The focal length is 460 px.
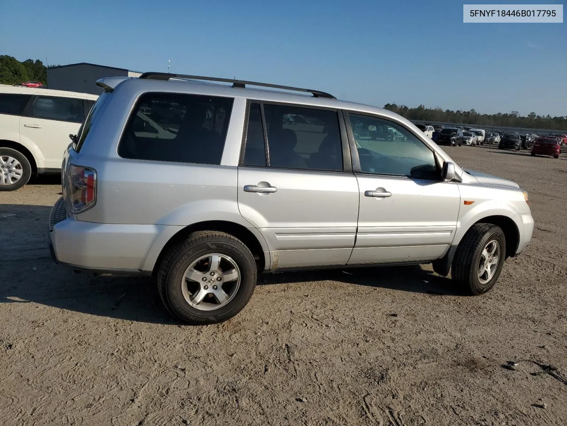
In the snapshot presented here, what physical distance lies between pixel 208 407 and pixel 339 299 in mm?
2037

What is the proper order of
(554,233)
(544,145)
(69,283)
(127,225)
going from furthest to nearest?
1. (544,145)
2. (554,233)
3. (69,283)
4. (127,225)

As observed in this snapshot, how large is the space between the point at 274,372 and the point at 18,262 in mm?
3144

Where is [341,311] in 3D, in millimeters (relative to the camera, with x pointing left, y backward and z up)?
(-532, -4219, -896)

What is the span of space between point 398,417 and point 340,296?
184 centimetres

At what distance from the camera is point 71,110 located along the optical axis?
8.62 m

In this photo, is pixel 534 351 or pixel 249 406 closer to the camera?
pixel 249 406

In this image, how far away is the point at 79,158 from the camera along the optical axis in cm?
339

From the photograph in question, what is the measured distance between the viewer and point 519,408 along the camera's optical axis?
2945 millimetres

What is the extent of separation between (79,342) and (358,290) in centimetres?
267

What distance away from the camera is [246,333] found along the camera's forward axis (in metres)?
3.70

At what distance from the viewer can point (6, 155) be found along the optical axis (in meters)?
7.90

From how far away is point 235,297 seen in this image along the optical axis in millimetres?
3775

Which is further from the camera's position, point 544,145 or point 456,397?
point 544,145

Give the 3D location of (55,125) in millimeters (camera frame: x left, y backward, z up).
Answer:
(4091, -8289, 1570)

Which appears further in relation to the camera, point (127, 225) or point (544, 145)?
point (544, 145)

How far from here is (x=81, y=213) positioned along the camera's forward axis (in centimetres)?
337

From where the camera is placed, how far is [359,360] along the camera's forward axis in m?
3.38

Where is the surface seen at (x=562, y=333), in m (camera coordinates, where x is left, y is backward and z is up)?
(-2.47, -4.09, -1.06)

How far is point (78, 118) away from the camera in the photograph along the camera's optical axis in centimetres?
865

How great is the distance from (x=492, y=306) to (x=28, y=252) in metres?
4.92

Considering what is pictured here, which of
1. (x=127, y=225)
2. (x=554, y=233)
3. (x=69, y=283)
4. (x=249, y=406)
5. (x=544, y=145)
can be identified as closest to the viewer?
(x=249, y=406)

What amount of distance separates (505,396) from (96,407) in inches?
102
